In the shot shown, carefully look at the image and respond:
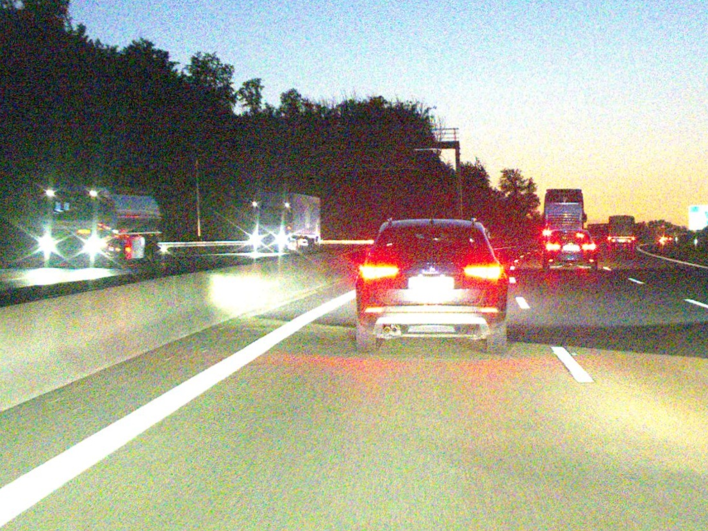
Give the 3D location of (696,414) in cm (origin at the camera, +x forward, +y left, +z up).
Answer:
(1804, -282, -122)

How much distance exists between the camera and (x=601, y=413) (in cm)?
1802

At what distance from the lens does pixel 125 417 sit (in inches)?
677

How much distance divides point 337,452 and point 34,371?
4.71 metres

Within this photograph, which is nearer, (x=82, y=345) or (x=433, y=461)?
(x=433, y=461)

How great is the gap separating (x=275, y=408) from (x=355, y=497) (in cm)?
589

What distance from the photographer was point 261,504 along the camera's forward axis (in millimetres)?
11987

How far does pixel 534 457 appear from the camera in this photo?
1464cm

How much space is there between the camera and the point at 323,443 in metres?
15.4

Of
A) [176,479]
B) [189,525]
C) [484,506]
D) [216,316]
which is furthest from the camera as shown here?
[216,316]

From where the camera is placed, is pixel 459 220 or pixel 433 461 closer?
pixel 433 461

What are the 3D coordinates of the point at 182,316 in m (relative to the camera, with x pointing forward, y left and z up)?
(28.11, 2.20, -0.64)

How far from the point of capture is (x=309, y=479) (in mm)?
13316

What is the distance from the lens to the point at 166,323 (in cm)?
2673

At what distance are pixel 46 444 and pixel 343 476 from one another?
260cm

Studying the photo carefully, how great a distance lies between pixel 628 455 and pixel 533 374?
302 inches

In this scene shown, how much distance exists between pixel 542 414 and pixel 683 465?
12.4 ft

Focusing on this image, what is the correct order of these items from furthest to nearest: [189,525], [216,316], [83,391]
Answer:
[216,316], [83,391], [189,525]

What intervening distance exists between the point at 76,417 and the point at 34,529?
6.18 m

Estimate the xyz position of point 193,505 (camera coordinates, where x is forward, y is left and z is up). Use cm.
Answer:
(1194, 87, -129)

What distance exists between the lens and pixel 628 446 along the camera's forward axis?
1537 centimetres

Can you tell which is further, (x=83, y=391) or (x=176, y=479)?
(x=83, y=391)

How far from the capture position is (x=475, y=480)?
1343 cm
